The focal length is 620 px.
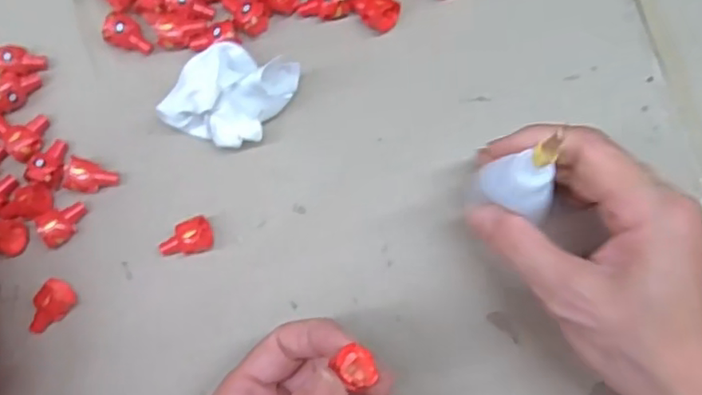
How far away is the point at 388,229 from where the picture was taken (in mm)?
305

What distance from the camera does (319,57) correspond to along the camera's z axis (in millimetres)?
326

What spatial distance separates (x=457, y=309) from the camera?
0.971 feet

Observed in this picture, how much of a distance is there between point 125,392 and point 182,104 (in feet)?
0.463

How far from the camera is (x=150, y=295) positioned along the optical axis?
0.977ft

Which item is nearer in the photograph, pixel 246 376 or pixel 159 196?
pixel 246 376

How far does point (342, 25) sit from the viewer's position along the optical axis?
33.0 centimetres

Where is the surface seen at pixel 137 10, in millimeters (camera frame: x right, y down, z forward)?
(-112, -97, 324)

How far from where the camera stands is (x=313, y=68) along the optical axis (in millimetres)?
324

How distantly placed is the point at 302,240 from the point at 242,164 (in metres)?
0.050

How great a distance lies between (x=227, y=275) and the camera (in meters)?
0.301

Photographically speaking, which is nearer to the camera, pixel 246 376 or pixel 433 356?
pixel 246 376

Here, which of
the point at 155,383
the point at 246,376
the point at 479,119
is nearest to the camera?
the point at 246,376

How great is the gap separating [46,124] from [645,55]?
307 millimetres

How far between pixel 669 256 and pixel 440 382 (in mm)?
114

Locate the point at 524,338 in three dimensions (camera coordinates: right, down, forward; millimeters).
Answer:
(81, 67, 292)

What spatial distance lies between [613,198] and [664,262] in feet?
0.099

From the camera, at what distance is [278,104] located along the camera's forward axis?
0.306 m

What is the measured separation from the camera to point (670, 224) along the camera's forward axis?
0.234 metres

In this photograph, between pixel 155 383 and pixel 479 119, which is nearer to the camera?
pixel 155 383

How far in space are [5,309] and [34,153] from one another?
0.080 metres

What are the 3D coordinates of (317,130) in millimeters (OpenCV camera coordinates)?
(-17, -33, 316)

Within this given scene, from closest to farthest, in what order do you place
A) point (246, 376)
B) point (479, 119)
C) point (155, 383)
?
1. point (246, 376)
2. point (155, 383)
3. point (479, 119)
